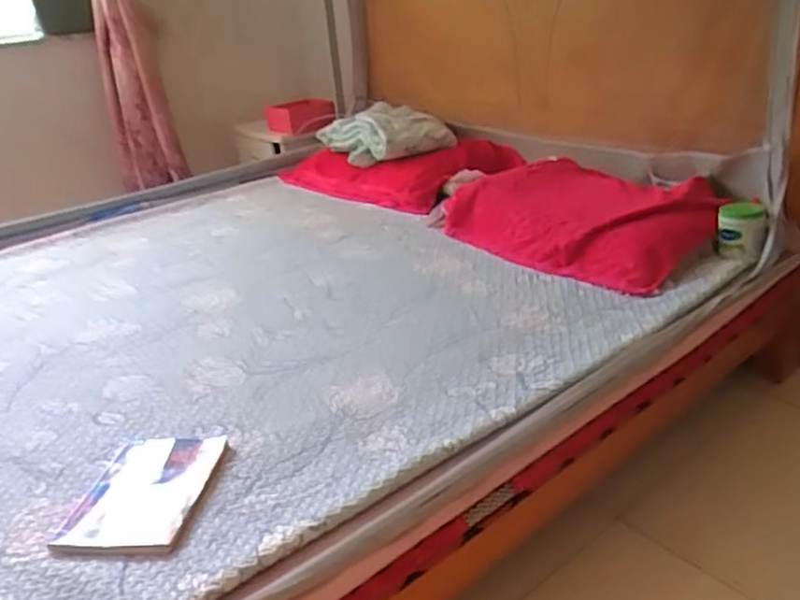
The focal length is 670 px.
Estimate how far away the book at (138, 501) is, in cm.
95.4
